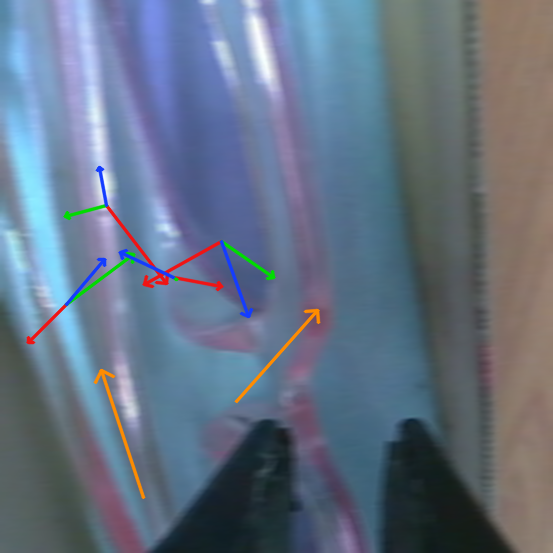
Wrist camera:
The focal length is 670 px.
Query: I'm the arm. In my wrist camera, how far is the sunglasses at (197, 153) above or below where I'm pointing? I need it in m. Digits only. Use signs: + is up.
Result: 0.031
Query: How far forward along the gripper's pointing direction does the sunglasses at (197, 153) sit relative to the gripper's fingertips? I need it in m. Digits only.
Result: 0.034
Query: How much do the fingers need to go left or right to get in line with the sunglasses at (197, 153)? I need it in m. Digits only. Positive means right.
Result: -0.024
